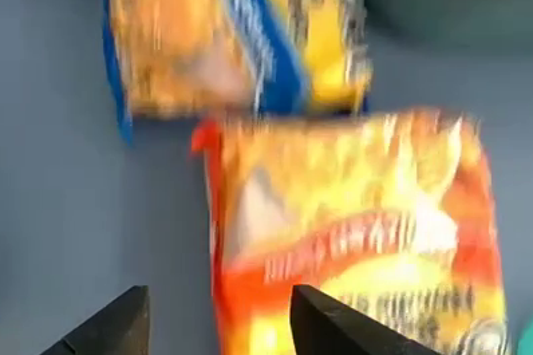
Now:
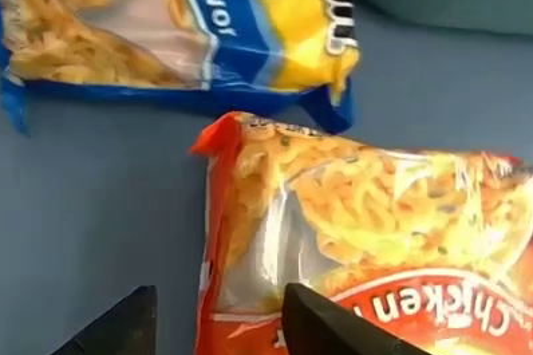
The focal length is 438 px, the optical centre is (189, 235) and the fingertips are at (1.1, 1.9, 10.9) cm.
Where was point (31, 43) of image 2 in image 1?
[140, 84]
